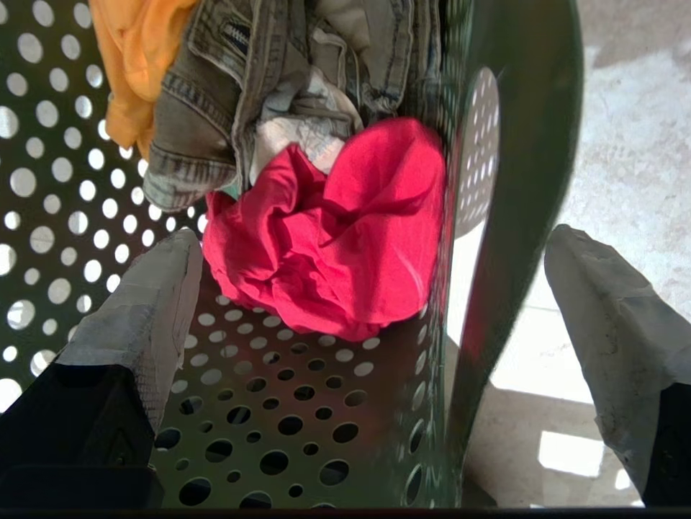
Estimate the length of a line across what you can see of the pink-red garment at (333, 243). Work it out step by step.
Real size ≈ 13.9 cm
Opposite edges: (313, 166), (359, 340)
Size in the image = √((359 − 313)² + (340 − 166)²) = 180 px
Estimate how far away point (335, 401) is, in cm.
32.6
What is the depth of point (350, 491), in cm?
27.0
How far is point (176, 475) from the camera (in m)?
0.283
